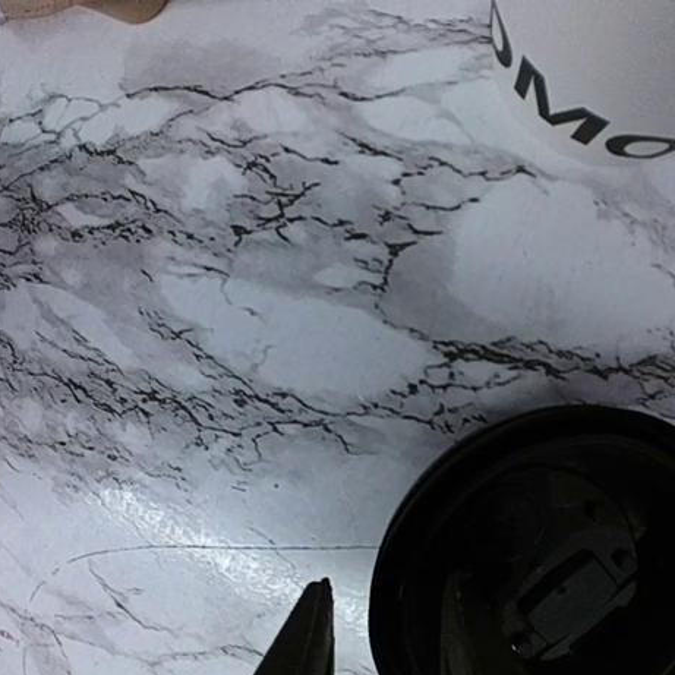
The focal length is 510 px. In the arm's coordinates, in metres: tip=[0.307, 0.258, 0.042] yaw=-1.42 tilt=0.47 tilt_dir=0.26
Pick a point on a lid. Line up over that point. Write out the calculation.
Lid: pixel (557, 562)
Going straight down, the gripper lands at: (389, 582)
Offset right in the picture ~ 0.039 m
Offset up in the picture ~ 0.002 m
Picture right, in the arm's axes = (cos(yaw), sin(yaw)) = (cos(-1.42), sin(-1.42)) = (0.150, -0.989)
Picture up, in the arm's axes = (-sin(yaw), cos(yaw)) = (0.989, 0.150)
Move = offset right * picture right + offset up * picture up = 0.039 * (0.150, -0.989) + 0.002 * (0.989, 0.150) = (0.008, -0.038) m
New position = tip + move = (0.307, 0.258) + (0.008, -0.038) = (0.315, 0.220) m
Length of the move = sqrt(0.008**2 + (-0.038)**2) = 0.039 m
Lined up already (within 0.02 m)? 0.039 >= 0.02, so no
